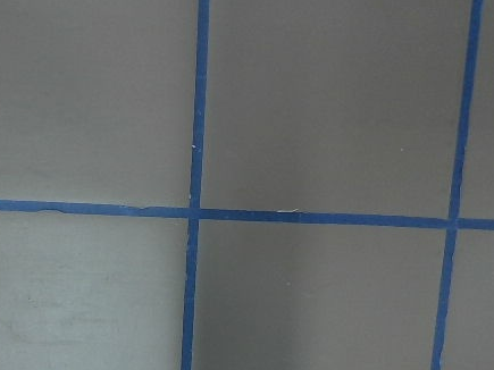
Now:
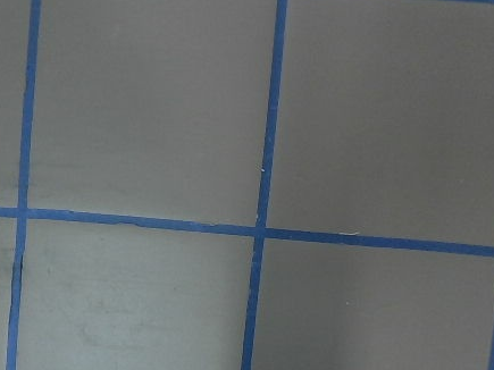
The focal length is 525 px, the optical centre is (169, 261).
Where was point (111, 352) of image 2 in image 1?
[43, 349]
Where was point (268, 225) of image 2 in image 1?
[202, 205]
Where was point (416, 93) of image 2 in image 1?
[352, 57]
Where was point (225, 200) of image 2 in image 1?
[155, 180]
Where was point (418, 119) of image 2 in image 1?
[356, 85]
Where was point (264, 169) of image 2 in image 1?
[195, 145]
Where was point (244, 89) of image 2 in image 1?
[169, 57]
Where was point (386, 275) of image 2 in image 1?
[328, 252]
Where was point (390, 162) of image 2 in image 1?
[327, 133]
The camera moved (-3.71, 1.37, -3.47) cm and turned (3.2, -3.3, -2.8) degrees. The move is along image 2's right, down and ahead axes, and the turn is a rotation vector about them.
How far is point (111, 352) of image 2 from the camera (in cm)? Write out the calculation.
Match in image 1: (43, 349)
Lens distortion: small
Corrected for the turn = (43, 349) rotated by (-3.2, 3.3, 2.8) degrees = (69, 373)
Shift in x = 69 − 111 = -42 px
Pixels from centre = 69 − 169 = -100 px
Depth = (focal length × move right − pixels from centre × move ahead) / shift = (525 × (-3.71) − (-100) × (-3.47)) / (-42) = (-1947.75 − 347) / (-42) = -2294.75 / (-42) = 54.6 cm
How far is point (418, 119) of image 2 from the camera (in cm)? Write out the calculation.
Match in image 1: (356, 85)
Lens distortion: small
Corrected for the turn = (356, 85) rotated by (-3.2, 3.3, 2.8) degrees = (395, 124)
Shift in x = 395 − 418 = -23 px
Pixels from centre = 395 − 169 = 226 px
Depth = (focal length × move right − pixels from centre × move ahead) / shift = (525 × (-3.71) − 226 × (-3.47)) / (-23) = (-1947.75 − (-784.22)) / (-23) = -1163.53 / (-23) = 50.6 cm
